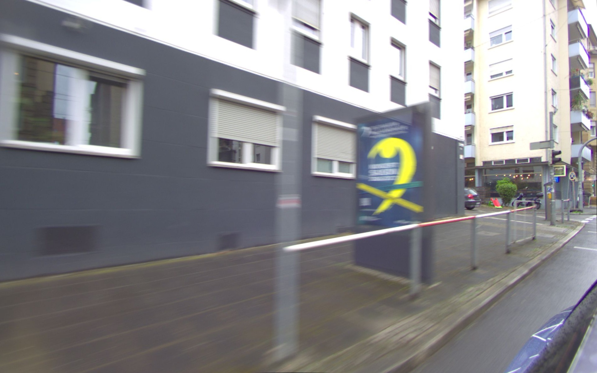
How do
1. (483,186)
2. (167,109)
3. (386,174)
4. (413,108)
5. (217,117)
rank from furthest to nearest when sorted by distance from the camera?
(483,186) > (217,117) > (167,109) > (386,174) > (413,108)

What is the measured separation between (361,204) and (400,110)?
1.62m

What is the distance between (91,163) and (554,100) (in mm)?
30883

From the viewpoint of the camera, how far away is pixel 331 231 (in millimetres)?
8404

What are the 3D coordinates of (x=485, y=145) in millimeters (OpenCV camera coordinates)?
(16717, -3188, 26951)

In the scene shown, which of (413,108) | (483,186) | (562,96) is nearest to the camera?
(413,108)

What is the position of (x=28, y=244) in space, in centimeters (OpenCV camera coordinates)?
(-391, 87, 454)

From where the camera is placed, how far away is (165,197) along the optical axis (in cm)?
577

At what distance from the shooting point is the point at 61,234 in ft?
16.1

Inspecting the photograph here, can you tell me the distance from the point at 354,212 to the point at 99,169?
4.38m

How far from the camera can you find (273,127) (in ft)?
24.3

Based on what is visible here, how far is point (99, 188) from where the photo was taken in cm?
515

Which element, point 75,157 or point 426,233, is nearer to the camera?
point 75,157

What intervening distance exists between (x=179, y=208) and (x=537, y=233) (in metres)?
9.81

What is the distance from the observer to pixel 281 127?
751 cm

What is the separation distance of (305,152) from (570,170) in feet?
93.9

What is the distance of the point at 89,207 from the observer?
5.02m

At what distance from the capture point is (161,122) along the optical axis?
5747mm

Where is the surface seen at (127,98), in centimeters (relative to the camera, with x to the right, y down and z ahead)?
(-303, -148, 560)

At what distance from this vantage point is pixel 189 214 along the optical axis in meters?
6.06

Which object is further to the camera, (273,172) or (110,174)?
(273,172)

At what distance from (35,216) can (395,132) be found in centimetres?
559
